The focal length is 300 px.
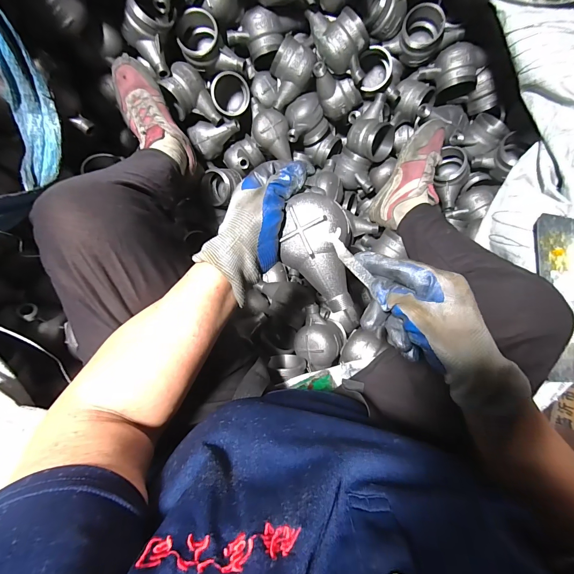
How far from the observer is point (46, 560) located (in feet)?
0.419

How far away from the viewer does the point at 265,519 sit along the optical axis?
0.144 metres

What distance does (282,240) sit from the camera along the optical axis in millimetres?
301

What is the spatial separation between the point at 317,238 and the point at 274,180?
0.071 meters

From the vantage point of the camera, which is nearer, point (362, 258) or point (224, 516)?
point (224, 516)

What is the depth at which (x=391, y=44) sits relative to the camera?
2.044 feet

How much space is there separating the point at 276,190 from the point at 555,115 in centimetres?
47.4

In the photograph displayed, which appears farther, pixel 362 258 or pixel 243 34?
pixel 243 34

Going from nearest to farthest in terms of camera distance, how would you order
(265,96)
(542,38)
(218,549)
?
(218,549) < (542,38) < (265,96)

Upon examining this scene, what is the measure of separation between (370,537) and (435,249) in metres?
0.444

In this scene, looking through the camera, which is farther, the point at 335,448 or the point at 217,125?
the point at 217,125

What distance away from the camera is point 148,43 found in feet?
1.726

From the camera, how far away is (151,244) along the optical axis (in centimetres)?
29.5

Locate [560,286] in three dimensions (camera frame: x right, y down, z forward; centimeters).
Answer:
(39.2, 0.0, 43.2)

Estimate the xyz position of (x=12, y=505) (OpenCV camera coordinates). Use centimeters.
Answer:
(-14.0, 11.2, 15.4)

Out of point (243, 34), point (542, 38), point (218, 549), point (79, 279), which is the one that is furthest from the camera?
point (243, 34)

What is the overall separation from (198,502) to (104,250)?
21.3 centimetres

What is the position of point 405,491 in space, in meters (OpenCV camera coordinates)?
(0.074, 0.128, 0.188)

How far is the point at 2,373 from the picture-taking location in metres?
0.331

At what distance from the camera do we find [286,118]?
645 millimetres

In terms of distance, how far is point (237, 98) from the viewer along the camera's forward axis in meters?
0.674

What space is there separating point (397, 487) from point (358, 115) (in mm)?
692

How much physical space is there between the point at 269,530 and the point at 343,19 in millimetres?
731
